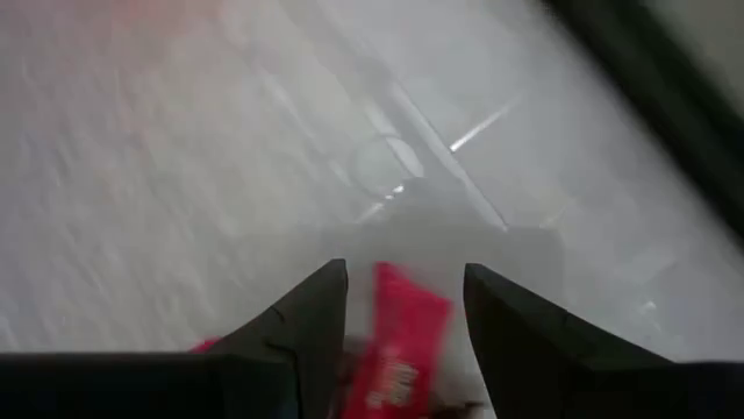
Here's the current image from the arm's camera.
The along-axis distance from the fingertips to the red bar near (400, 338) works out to one inch.
